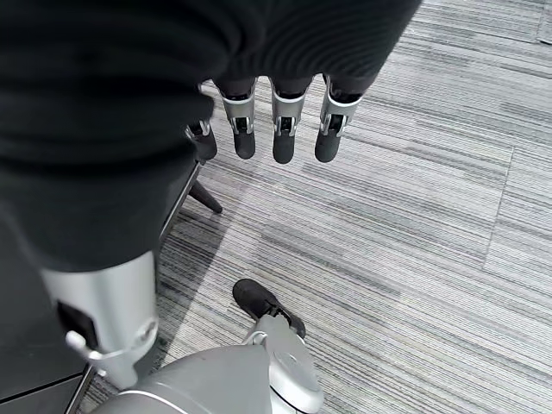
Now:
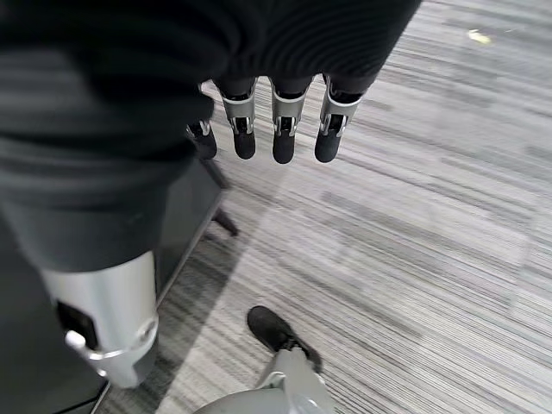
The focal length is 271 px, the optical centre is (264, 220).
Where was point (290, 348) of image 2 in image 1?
[273, 315]
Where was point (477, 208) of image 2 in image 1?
[452, 168]
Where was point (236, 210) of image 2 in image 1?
[219, 189]
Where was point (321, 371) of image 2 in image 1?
[304, 334]
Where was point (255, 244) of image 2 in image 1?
[239, 220]
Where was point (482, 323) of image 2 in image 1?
[457, 277]
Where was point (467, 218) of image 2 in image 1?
[443, 179]
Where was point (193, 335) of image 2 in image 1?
[182, 311]
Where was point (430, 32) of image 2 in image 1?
out of view
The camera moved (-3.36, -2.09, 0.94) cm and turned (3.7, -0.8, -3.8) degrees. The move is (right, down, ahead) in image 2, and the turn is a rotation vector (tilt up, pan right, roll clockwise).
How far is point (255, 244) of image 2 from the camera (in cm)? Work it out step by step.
Same point in image 1: (239, 220)
Lens distortion: small
Corrected for the turn = (239, 220) rotated by (-3.7, 0.8, 3.8) degrees = (242, 236)
Disparity in x = 242 - 255 = -13 px
Pixels from centre = 242 - 264 = -22 px
Depth = (focal length * move right - pixels from centre * move ahead) / disparity = (271 * (-3.36) - (-22) * 0.94) / (-13) = (-910.56 - (-20.68)) / (-13) = -889.88 / (-13) = 68.5 cm
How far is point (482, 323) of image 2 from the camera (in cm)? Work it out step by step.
Same point in image 1: (457, 277)
Lens distortion: small
Corrected for the turn = (457, 277) rotated by (-3.7, 0.8, 3.8) degrees = (461, 309)
Disparity in x = 461 - 482 = -21 px
Pixels from centre = 461 - 264 = 197 px
Depth = (focal length * move right - pixels from centre * move ahead) / disparity = (271 * (-3.36) - 197 * 0.94) / (-21) = (-910.56 - 185.18) / (-21) = -1095.74 / (-21) = 52.2 cm
